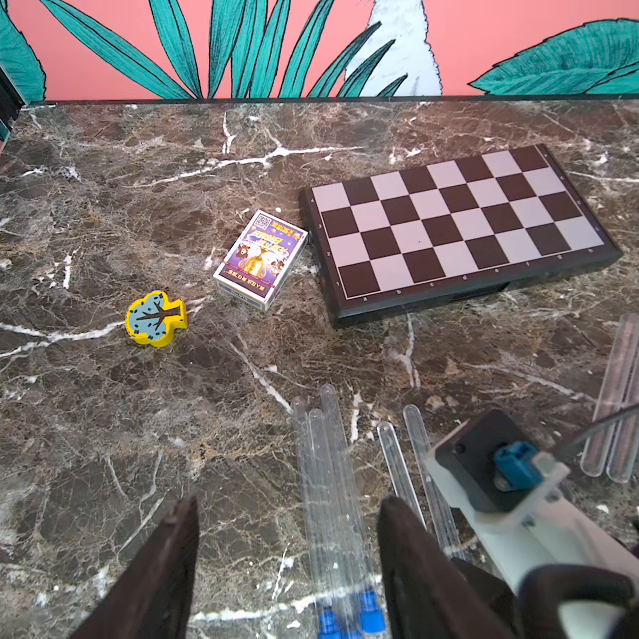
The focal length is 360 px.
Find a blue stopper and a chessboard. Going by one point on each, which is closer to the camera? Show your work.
Blue stopper: at (370, 617), depth ~ 23.9 cm
Chessboard: at (480, 224), depth ~ 35.4 cm
Comparison: 23.9 < 35.4
Closer to the camera: blue stopper
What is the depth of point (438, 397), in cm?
31.3
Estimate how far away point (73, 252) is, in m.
0.384
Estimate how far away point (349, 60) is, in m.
0.475
